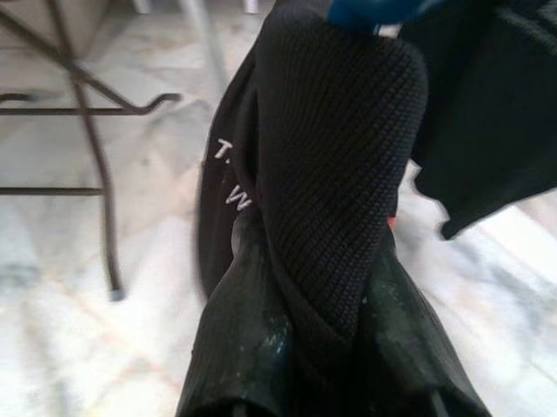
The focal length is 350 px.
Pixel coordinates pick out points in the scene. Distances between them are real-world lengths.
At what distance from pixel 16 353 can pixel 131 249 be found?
287mm

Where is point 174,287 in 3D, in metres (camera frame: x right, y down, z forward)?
(-0.222, 0.164, 0.738)

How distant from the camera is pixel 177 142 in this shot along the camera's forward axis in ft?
3.028

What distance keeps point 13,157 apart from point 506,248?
1240 mm

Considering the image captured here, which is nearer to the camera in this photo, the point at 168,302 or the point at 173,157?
the point at 168,302

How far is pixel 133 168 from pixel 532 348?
97.0 centimetres

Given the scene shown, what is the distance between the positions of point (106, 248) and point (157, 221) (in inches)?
5.91

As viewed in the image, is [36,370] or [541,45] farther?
[36,370]

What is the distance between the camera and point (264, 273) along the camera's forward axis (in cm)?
6.2

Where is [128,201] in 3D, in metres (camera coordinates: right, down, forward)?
(-0.365, -0.021, 0.840)

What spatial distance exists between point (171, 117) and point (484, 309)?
901 millimetres

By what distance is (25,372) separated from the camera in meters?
0.671

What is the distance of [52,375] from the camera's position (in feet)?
2.185

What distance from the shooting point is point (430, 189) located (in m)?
0.649

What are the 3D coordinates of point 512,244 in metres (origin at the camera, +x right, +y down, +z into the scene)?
(0.538, 0.081, 0.802)

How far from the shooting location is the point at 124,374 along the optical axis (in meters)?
0.659

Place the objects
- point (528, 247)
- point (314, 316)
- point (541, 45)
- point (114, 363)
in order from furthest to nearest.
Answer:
point (528, 247)
point (114, 363)
point (541, 45)
point (314, 316)

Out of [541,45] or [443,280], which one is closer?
[541,45]

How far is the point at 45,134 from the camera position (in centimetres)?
93.8

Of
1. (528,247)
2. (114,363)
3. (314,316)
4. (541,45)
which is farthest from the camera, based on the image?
(528,247)

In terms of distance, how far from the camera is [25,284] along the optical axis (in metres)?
0.754

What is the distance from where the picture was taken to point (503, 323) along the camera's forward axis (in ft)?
2.339

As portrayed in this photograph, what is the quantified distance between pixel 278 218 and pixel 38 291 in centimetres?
87.7
